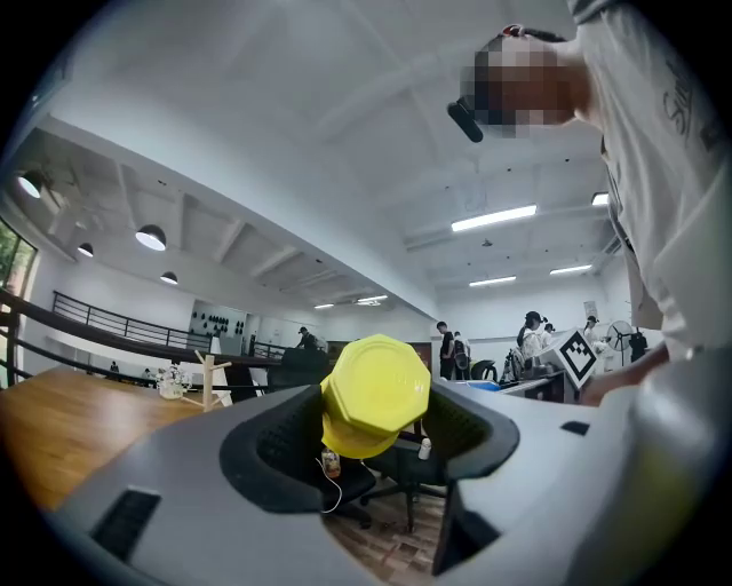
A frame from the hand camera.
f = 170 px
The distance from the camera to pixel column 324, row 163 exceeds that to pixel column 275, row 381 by three feet.
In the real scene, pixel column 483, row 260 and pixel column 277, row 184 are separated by sixteen feet, point to point.
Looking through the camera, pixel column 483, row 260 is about fourteen feet away.
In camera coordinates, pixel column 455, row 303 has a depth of eighteen feet.
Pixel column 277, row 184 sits five feet from the camera.
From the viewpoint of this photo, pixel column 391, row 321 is twenty-two feet away.
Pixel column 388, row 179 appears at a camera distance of eight feet.
